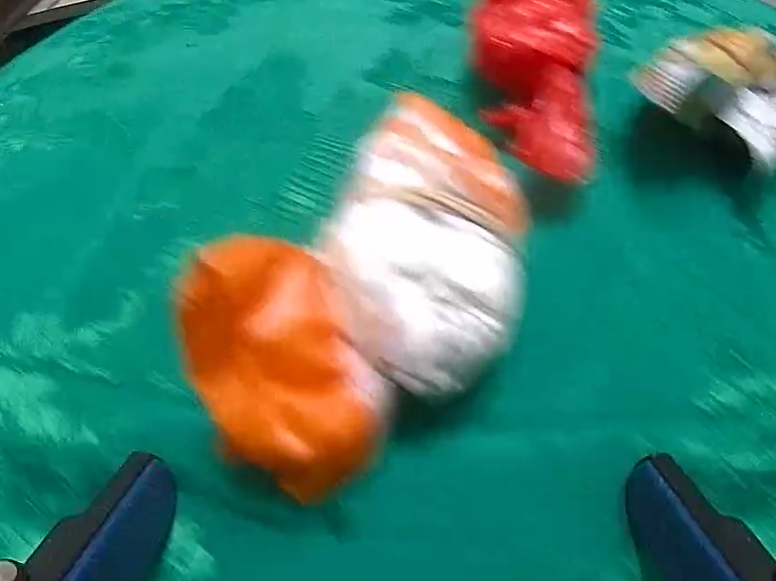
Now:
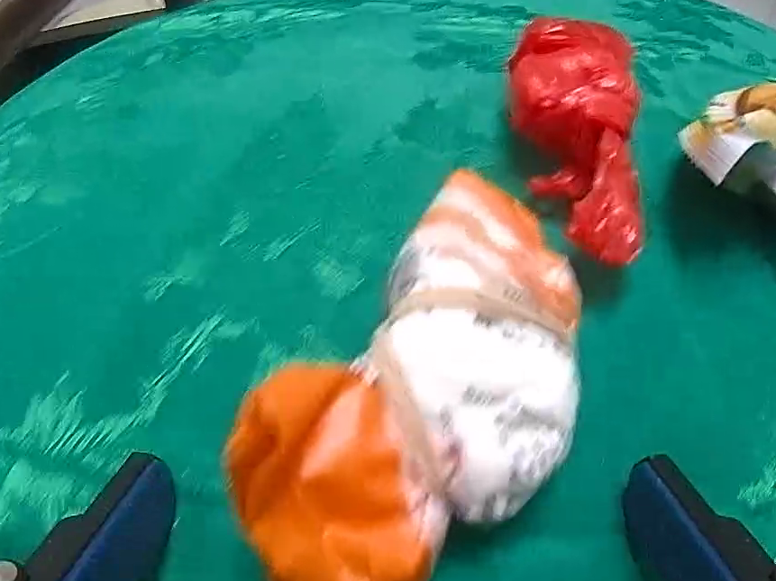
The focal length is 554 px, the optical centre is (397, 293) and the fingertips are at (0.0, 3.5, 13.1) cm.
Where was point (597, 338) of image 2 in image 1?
[547, 247]
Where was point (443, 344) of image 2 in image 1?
[384, 231]
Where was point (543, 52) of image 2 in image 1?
[501, 1]
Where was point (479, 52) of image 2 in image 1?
[451, 10]
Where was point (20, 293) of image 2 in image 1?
[11, 229]
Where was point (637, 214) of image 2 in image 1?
[587, 140]
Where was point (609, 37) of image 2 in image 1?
out of view
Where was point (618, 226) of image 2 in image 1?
[568, 148]
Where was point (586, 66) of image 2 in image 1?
[541, 11]
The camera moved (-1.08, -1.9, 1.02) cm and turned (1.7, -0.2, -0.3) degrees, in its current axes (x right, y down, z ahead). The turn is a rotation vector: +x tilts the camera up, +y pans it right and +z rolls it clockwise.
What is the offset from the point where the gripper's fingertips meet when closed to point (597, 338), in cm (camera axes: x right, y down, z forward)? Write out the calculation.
In image 1: (547, 247)
Lens distortion: small
With the camera's turn undone = (547, 247) rotated by (-1.7, 0.2, 0.3) degrees = (549, 264)
Shift in y = 264 - 338 = -74 px
Pixels from centre = 264 - 293 = -29 px
Depth = (focal length * move down - pixels from centre * move ahead) / shift = (554 * (-1.9) - (-29) * 1.02) / (-74) = (-1052.6 - (-29.58)) / (-74) = -1023.02 / (-74) = 13.8 cm
Right of the camera ~ 5.2 cm
Down from the camera ~ 1.2 cm
From the fingertips = (right, down, depth) - fingertips = (5.2, 1.2, 13.8) - (0.0, 3.5, 13.1) = (5.2, -2.3, 0.7) cm
Between the fingers? no
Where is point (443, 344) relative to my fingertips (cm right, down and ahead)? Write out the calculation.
In image 1: (384, 231)
Lens distortion: small
With the camera's turn undone = (384, 231) rotated by (-1.7, 0.2, 0.3) degrees = (386, 248)
Shift in y = 248 - 344 = -96 px
Pixels from centre = 248 - 293 = -45 px
Depth = (focal length * move down - pixels from centre * move ahead) / shift = (554 * (-1.9) - (-45) * 1.02) / (-96) = (-1052.6 - (-45.9)) / (-96) = -1006.7 / (-96) = 10.5 cm
Right of the camera = (x - centre x) * depth / focal length = (443 - 397) * 10.5 / 554 = 0.9 cm
Down from the camera = (y - centre y) * depth / focal length = (344 - 293) * 10.5 / 554 = 1.0 cm
From the fingertips = (right, down, depth) - fingertips = (0.9, 1.0, 10.5) - (0.0, 3.5, 13.1) = (0.9, -2.5, -2.6) cm
Between the fingers? no
